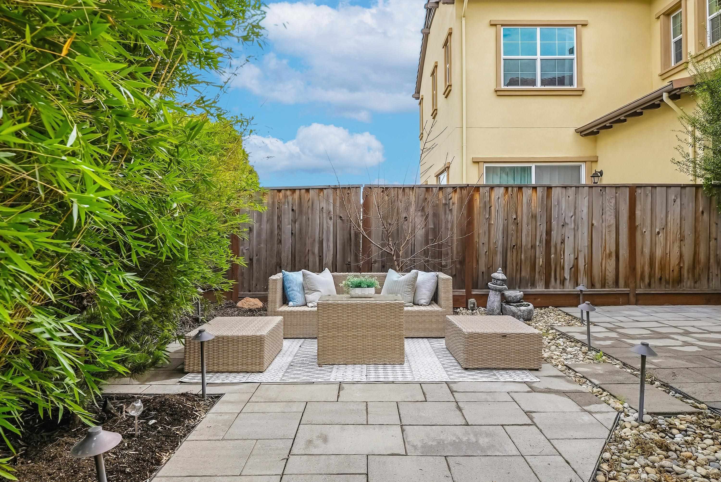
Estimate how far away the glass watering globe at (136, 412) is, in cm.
275.2
